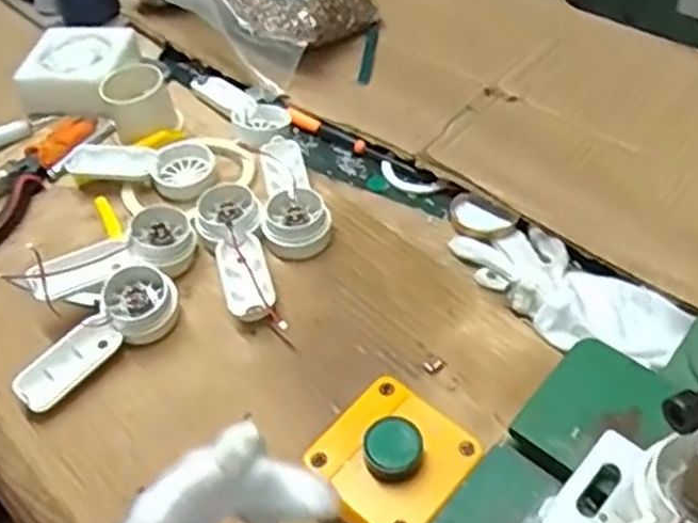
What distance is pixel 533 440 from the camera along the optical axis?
15.14 inches

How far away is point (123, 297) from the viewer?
0.505 m

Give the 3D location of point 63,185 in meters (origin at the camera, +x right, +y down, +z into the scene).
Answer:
(-0.225, -0.060, 0.604)

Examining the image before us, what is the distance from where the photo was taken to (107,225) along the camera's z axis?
58.1 cm

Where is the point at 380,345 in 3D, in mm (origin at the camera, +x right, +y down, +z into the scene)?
(20, 52, 485)

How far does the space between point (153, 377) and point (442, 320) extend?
188mm

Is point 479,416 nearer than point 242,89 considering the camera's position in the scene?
Yes

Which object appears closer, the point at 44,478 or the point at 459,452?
the point at 459,452

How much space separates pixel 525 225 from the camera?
1.771 ft

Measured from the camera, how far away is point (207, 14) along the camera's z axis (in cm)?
72.5

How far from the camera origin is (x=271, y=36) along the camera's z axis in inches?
24.84

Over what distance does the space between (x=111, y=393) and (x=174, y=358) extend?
0.043 metres

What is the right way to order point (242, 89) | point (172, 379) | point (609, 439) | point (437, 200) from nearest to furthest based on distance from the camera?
point (609, 439)
point (172, 379)
point (437, 200)
point (242, 89)

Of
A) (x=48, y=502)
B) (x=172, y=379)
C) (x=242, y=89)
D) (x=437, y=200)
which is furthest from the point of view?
(x=242, y=89)

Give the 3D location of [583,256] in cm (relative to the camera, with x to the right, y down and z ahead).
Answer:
(15.7, -0.3, 51.2)

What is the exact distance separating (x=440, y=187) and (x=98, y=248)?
251 mm

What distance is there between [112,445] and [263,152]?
0.245 metres

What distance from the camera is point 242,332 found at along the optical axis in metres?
0.503

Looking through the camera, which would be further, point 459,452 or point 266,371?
point 266,371

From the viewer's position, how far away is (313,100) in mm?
645

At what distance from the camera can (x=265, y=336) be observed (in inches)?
19.66

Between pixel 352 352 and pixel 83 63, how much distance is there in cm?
36.0

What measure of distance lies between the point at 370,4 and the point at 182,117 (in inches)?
8.16
